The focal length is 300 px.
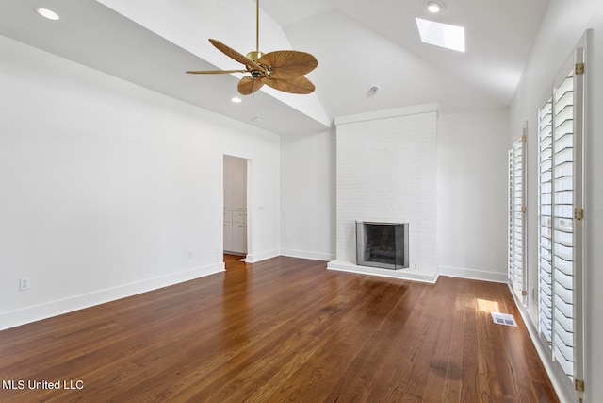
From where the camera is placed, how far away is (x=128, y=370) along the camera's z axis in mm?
2303

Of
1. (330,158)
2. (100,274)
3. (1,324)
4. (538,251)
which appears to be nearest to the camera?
(538,251)

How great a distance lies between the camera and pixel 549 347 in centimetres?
225

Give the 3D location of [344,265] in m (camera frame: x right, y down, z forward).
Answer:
(0.80, 1.20, 5.62)

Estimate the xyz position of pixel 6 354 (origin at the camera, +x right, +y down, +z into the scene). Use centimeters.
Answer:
(-249, 129, 253)

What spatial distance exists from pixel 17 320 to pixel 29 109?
7.18ft

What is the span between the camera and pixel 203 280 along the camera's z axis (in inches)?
191

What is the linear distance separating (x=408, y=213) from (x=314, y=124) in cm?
250

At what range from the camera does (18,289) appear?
3.08 meters

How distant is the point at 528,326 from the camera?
120 inches

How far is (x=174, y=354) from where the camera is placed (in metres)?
2.54

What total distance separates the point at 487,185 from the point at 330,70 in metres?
3.25

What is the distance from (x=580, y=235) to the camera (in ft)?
5.25

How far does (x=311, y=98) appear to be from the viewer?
5547mm

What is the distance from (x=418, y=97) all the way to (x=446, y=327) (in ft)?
12.2

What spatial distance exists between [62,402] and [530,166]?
14.0 feet

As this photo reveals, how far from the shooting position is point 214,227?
17.7 ft

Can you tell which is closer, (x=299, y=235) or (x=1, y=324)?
(x=1, y=324)

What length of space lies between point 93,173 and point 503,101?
592cm

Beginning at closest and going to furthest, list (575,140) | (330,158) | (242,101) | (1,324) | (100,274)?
(575,140) < (1,324) < (100,274) < (242,101) < (330,158)

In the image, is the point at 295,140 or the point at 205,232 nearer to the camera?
the point at 205,232

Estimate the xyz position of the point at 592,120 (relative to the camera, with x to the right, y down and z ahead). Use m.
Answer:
(1.46, -0.41, 1.50)

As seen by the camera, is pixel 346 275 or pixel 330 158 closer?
pixel 346 275
